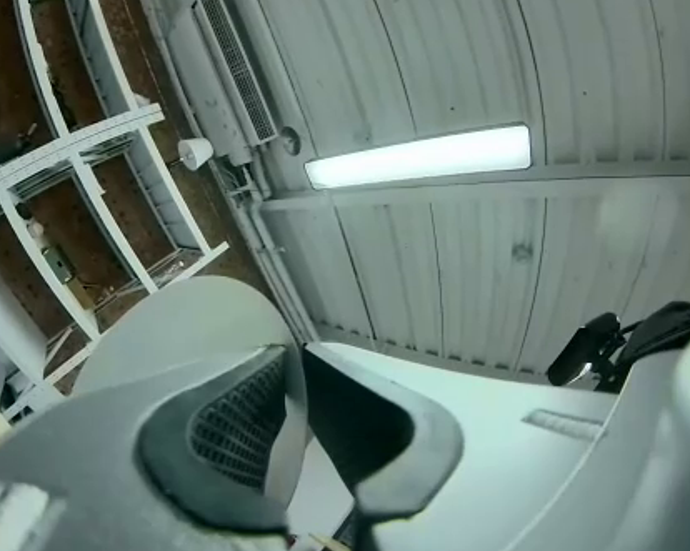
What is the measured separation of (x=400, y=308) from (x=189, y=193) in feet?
7.028

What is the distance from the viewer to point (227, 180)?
6.224 feet

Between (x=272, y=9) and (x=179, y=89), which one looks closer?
(x=272, y=9)

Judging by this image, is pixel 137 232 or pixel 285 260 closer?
pixel 137 232

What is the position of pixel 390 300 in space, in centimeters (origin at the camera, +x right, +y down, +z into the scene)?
(42.0, 23.2, 238.1)

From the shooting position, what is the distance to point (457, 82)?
1.044 metres

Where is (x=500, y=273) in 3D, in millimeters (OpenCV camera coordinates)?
(1063, 21, 1672)

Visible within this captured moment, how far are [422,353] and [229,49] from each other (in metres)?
3.151

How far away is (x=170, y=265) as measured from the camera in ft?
4.660

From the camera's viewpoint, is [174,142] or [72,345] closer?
[72,345]

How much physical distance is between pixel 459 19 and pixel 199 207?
2.237m

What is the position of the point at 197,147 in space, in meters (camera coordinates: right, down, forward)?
(-0.873, -0.759, 1.202)

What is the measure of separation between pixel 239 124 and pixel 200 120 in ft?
1.459

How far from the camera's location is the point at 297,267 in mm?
2788

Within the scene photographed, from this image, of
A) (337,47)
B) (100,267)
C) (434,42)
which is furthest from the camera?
(100,267)

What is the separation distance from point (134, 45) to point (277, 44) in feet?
4.179

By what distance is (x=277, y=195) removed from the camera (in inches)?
80.54

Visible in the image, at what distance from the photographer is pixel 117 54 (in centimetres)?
93.5

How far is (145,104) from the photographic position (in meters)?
0.895

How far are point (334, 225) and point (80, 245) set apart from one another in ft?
6.434

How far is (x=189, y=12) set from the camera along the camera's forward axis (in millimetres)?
924

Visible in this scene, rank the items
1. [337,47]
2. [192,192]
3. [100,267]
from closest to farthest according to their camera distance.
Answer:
[337,47] → [100,267] → [192,192]

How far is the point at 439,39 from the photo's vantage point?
0.925 metres
